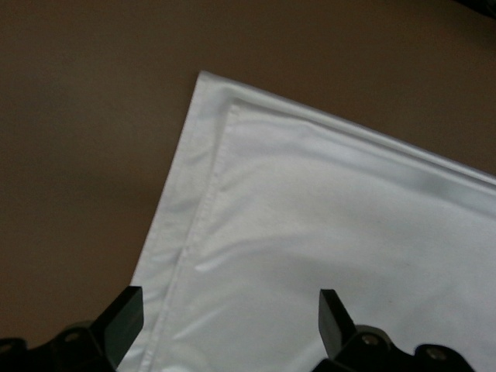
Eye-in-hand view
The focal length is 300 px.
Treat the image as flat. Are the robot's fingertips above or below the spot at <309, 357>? above
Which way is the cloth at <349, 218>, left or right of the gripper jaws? right
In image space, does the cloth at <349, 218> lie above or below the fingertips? above
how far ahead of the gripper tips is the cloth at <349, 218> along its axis around 166 mm
